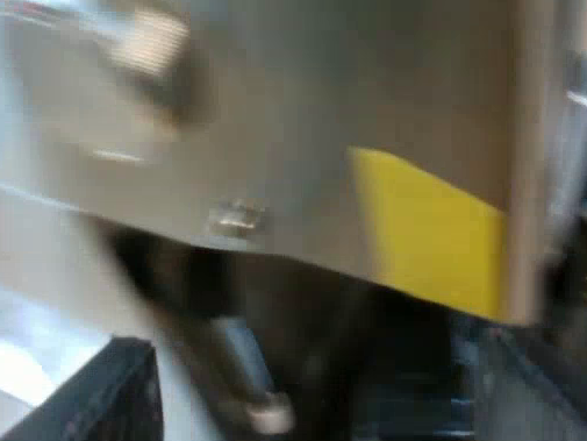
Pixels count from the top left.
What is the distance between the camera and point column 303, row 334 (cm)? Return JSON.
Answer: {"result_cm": 33.1}
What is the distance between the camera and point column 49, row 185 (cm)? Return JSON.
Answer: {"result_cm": 18.7}
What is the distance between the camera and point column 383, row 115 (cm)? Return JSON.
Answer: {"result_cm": 12.2}
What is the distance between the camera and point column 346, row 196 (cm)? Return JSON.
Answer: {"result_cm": 14.2}
